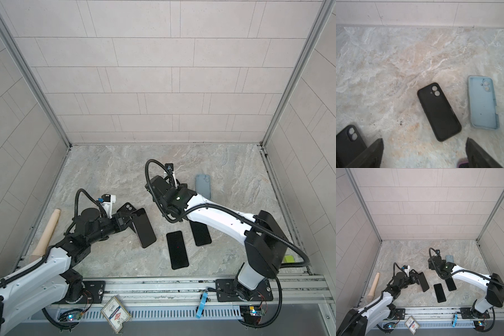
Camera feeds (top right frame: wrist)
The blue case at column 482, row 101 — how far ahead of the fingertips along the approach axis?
About 17.1 cm, forward only.

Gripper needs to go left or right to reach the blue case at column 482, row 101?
From what I can see, right.

